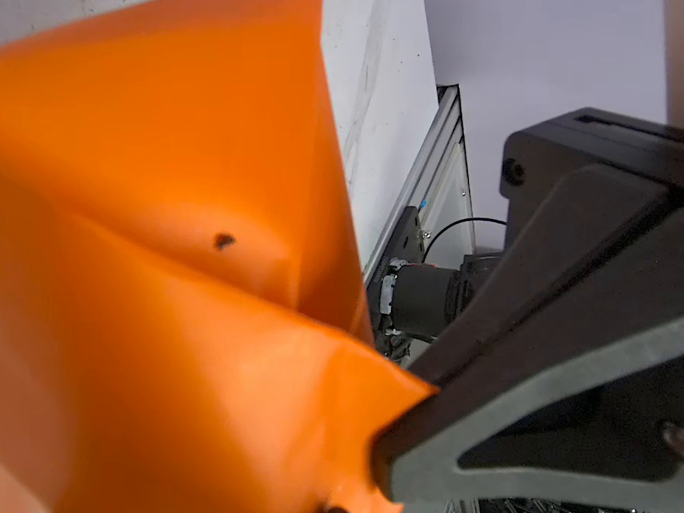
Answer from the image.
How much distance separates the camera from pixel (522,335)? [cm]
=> 11.2
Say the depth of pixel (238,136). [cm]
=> 6.6
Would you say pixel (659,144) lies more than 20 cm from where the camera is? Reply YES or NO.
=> NO
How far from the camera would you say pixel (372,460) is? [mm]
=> 107
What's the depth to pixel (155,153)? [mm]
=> 57
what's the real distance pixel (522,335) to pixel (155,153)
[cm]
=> 8.3
